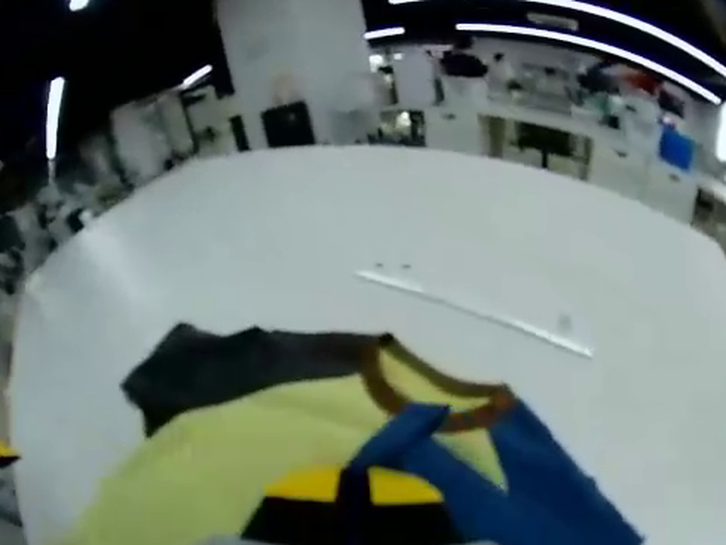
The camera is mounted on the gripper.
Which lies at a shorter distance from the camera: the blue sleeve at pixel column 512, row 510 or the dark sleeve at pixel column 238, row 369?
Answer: blue sleeve
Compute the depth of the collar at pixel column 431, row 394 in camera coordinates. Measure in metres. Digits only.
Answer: 0.236
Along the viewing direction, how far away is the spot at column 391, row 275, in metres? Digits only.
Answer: 0.382
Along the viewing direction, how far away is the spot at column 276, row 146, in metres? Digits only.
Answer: 2.502
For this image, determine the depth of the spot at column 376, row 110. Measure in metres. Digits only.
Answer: 2.292
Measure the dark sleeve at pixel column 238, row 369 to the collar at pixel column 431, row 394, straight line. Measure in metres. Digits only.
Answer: 0.186
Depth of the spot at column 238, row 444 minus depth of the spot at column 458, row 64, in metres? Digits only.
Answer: -3.035
